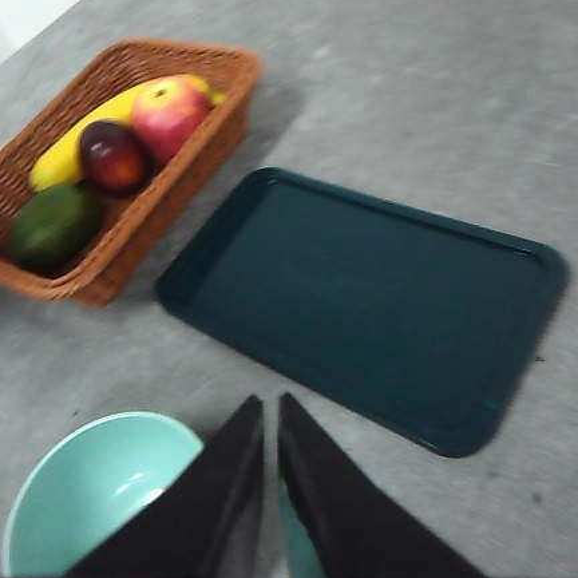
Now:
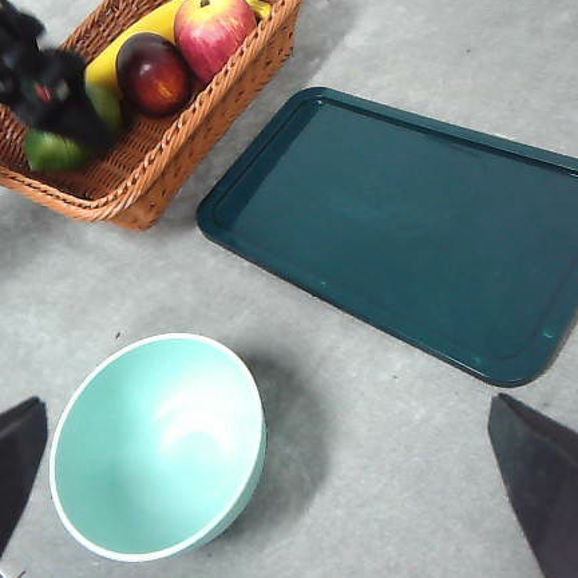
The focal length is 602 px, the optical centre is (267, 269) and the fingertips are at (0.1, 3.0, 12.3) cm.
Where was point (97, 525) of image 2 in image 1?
out of view
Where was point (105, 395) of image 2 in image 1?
[60, 475]
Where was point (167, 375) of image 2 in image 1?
[124, 453]
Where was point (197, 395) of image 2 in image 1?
[154, 472]
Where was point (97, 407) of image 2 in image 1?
[53, 488]
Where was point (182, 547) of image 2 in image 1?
out of view
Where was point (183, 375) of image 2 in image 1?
[140, 452]
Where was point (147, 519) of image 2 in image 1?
out of view
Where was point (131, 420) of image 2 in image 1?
[88, 501]
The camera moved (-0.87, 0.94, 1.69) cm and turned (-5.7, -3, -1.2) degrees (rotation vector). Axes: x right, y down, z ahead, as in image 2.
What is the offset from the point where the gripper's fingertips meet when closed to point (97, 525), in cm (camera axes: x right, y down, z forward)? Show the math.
Same point in image 1: out of view, so can't triangulate
Estimated depth ~ 30.9 cm
Right of the camera = (x - centre x) * depth / focal length = (97 - 267) * 30.9 / 602 = -8.7 cm
Down from the camera = (y - centre y) * depth / focal length = (525 - 269) * 30.9 / 602 = 13.1 cm
Offset = (right, down, depth) - fingertips = (-8.7, 13.1, 30.9) - (0.1, 3.0, 12.3) = (-8.8, 10.1, 18.6) cm
Would the fingertips close on that exact spot? no
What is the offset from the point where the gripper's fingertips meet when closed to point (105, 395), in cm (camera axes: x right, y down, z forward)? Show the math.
Same point in image 1: (60, 475)
Lens distortion: small
Without the rotation = (60, 475) rotated by (5.7, 3, 1.2) degrees = (96, 404)
Parallax in x = 96 - 105 = -9 px, too small to triangulate
Estimated depth ~ 35.5 cm
Right of the camera = (x - centre x) * depth / focal length = (105 - 267) * 35.5 / 602 = -9.6 cm
Down from the camera = (y - centre y) * depth / focal length = (395 - 269) * 35.5 / 602 = 7.4 cm
Offset = (right, down, depth) - fingertips = (-9.6, 7.4, 35.5) - (0.1, 3.0, 12.3) = (-9.7, 4.4, 23.2) cm
Would the fingertips close on that exact spot? no
